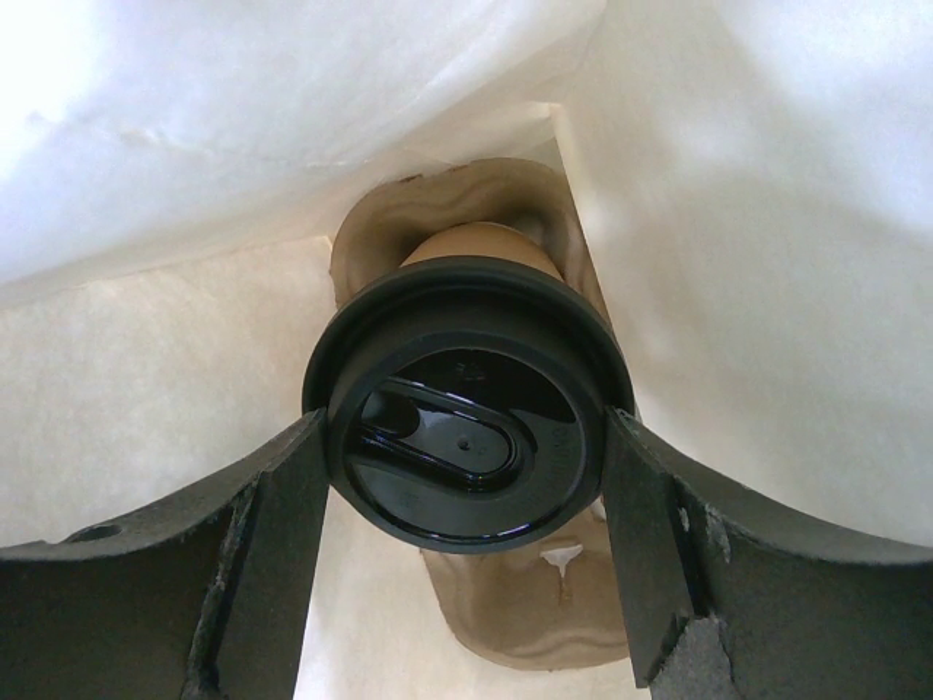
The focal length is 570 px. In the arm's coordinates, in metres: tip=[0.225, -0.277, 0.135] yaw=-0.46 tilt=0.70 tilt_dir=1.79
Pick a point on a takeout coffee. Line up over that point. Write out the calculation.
Takeout coffee: pixel (467, 423)
Where the gripper would land: (470, 421)
Offset right in the picture ≈ -0.001 m
Offset up in the picture ≈ 0.000 m
Picture right, in the arm's axes = (cos(yaw), sin(yaw)) = (cos(-0.46), sin(-0.46)) = (0.896, -0.444)
Picture up, in the arm's axes = (-sin(yaw), cos(yaw)) = (0.444, 0.896)
Move = offset right × picture right + offset up × picture up = -0.001 × (0.896, -0.444) + 0.000 × (0.444, 0.896) = (-0.001, 0.000) m
Goal = tip + move = (0.225, -0.277) + (-0.001, 0.000) = (0.224, -0.277) m
Distance to move = √((-0.001)² + 0.000²) = 0.001 m
Already lined up (within 0.02 m)? 0.001 < 0.02, so yes
